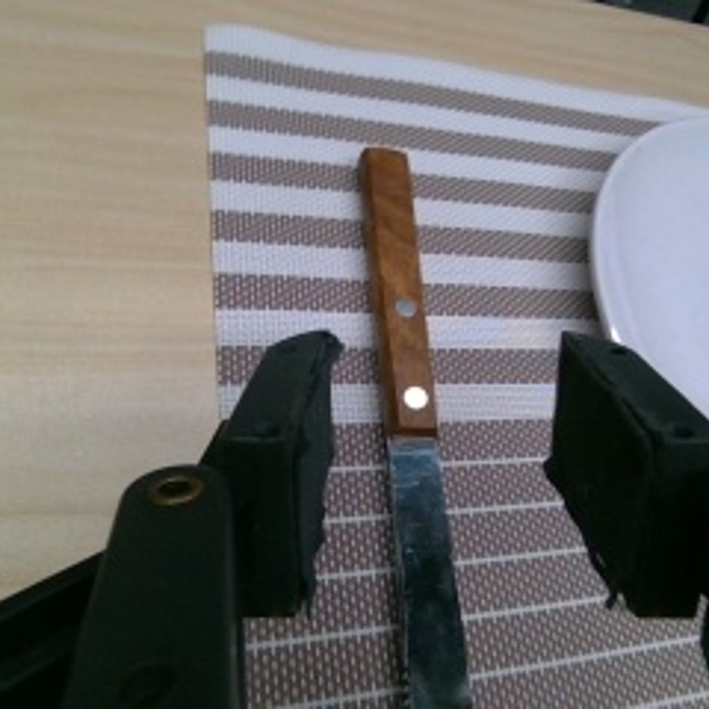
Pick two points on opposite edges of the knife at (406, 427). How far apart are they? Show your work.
True size ~ 1.3 cm
Edges: (385, 430), (435, 425)
Apparent size = sqrt((435 - 385)**2 + (430 - 425)**2) = 50 px
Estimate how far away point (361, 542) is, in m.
0.154
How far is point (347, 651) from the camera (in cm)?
14.1
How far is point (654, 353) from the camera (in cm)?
20.0
